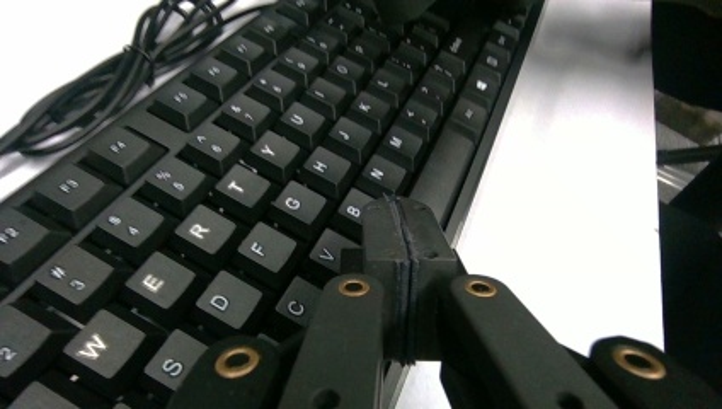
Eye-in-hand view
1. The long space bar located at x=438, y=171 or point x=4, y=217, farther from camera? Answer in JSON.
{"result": "long space bar located at x=438, y=171"}
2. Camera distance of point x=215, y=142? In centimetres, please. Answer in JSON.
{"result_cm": 13.0}
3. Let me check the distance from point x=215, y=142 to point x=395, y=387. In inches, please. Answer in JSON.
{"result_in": 3.9}
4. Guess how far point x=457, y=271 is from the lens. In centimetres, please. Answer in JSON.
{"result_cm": 7.5}
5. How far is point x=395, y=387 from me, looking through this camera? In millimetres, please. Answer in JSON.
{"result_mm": 104}
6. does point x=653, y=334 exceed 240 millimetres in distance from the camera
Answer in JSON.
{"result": false}
